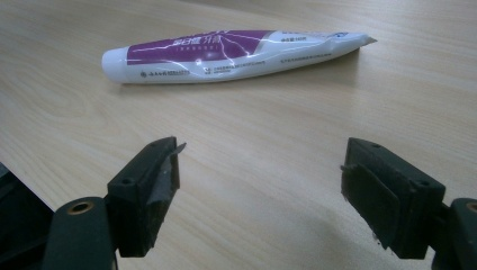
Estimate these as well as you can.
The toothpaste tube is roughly 34 mm across.
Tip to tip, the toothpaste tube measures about 196 mm.
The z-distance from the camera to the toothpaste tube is 178 mm.
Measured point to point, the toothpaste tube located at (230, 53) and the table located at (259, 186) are 97 mm apart.
